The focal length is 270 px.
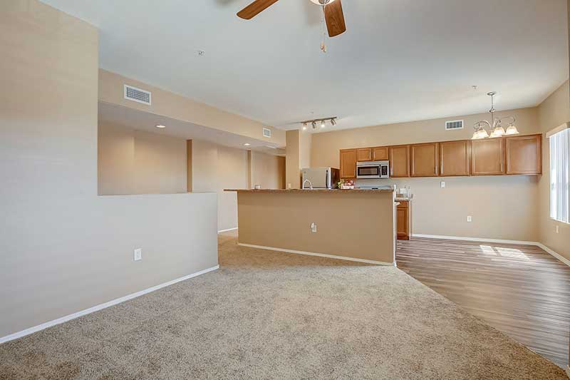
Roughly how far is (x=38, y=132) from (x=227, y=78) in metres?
2.27

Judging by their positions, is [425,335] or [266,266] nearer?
[425,335]

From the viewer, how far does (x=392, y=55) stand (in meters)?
3.18

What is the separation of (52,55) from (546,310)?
5.03 m

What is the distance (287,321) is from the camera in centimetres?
233

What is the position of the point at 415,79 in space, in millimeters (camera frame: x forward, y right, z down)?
(3887, 1865, -1576)

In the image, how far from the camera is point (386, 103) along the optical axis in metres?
5.02

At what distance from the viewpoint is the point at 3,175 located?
2.09 m

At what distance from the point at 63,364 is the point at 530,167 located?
722 centimetres

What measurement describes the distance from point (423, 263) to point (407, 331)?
7.55 ft

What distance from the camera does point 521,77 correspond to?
385 cm

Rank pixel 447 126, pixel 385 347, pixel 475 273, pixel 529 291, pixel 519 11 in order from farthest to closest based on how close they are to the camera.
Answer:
pixel 447 126
pixel 475 273
pixel 529 291
pixel 519 11
pixel 385 347

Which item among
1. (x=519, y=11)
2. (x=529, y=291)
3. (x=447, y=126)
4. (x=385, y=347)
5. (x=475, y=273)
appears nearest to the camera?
(x=385, y=347)

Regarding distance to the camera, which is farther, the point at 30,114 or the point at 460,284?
the point at 460,284

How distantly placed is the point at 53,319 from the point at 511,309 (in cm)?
411

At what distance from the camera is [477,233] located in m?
5.85

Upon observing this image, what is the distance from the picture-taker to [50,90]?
2.35 m

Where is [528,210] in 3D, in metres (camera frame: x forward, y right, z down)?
(5.45, 4.87, 0.41)

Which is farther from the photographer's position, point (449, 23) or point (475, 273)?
point (475, 273)

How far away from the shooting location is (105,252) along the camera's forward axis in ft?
8.78

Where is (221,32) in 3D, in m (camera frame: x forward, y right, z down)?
(2.71, -0.63, -1.56)

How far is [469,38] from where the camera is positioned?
284 cm

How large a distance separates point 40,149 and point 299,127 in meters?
5.31
